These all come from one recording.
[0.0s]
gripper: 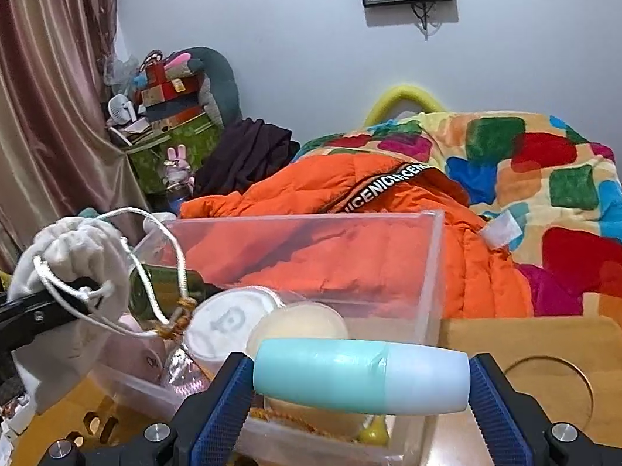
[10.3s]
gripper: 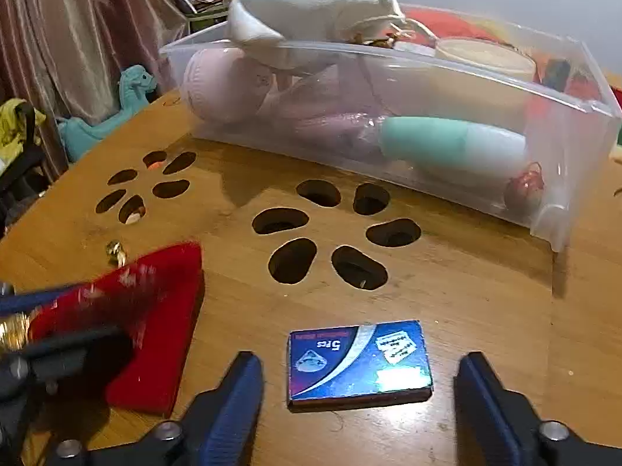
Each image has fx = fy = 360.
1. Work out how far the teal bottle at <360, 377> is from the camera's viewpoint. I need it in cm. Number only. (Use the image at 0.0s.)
10.1
